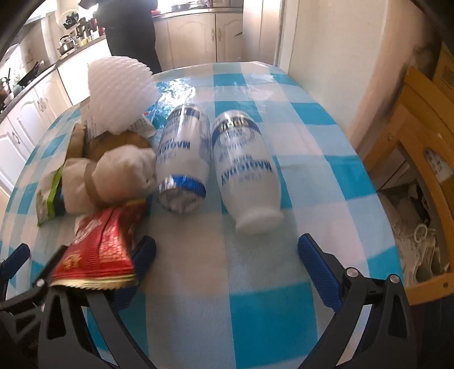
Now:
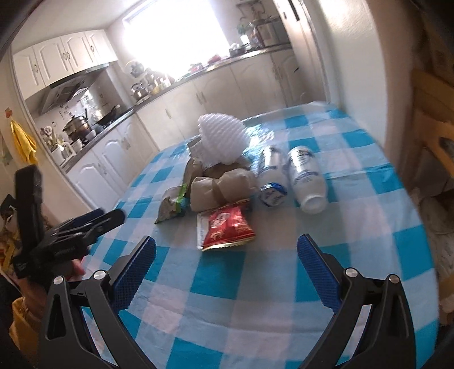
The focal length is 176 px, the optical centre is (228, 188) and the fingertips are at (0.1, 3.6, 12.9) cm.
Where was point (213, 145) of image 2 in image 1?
[96, 103]
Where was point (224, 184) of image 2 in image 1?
[101, 177]
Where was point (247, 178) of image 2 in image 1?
[138, 167]
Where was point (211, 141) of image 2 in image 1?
[94, 96]
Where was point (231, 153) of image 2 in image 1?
[119, 118]
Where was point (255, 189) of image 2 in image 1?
[153, 184]
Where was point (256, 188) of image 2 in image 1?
[154, 181]
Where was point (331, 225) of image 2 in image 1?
[283, 251]
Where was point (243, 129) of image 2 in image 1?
[149, 79]
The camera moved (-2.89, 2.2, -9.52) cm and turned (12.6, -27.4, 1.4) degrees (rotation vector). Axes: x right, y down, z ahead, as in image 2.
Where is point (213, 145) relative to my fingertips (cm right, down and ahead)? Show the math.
Match in image 1: (96, 103)
Lens distortion: too large to triangulate
Depth ≈ 27.0 cm
Right of the camera = (x - centre x) * depth / focal length = (213 - 228) * 27.0 / 176 = -2.3 cm
Down from the camera = (y - centre y) * depth / focal length = (145 - 188) * 27.0 / 176 = -6.6 cm
From the fingertips = (right, down, depth) - fingertips = (-2.3, -6.6, 27.0) - (0.1, 3.6, 12.9) = (-2.4, -10.2, 14.1) cm
Between the fingers? no
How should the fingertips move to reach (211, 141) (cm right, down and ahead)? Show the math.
Match in image 1: (94, 96)
Lens distortion: too large to triangulate
Depth ≈ 27.0 cm
Right of the camera ≈ -2.6 cm
Down from the camera ≈ -7.4 cm
From the fingertips = (right, down, depth) - fingertips = (-2.6, -7.4, 27.0) - (0.1, 3.6, 12.9) = (-2.7, -11.0, 14.1) cm
Between the fingers? no
